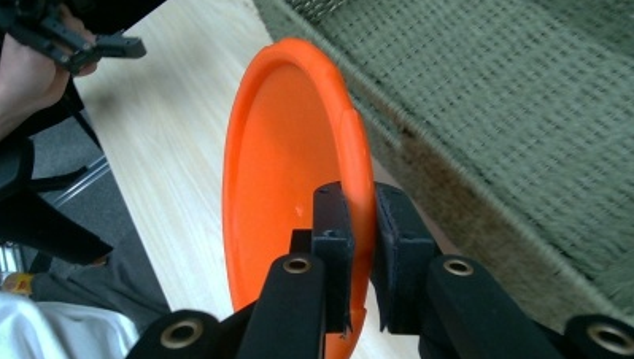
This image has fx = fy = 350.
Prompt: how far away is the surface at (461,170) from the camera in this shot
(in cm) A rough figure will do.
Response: 19

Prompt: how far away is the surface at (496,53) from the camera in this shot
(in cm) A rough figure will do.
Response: 34

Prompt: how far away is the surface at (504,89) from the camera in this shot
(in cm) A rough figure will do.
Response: 32

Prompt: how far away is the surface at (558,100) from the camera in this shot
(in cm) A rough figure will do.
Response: 31

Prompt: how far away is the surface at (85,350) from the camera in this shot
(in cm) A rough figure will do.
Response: 38

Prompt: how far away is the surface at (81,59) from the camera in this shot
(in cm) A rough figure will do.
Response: 34

